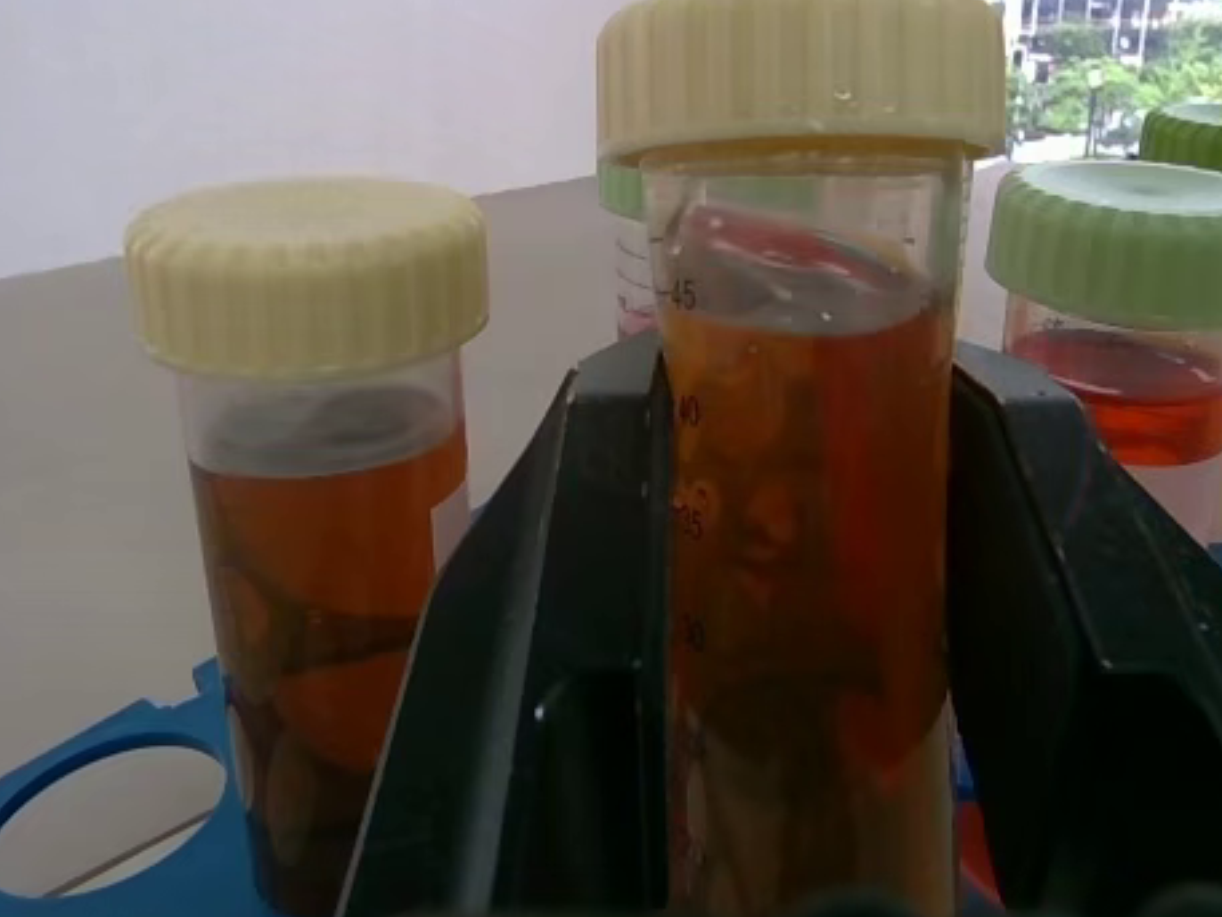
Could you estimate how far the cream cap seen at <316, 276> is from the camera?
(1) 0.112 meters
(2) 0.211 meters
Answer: (1) 0.112 meters
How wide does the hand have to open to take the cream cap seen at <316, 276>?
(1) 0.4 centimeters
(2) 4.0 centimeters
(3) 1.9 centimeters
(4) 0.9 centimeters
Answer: (2) 4.0 centimeters
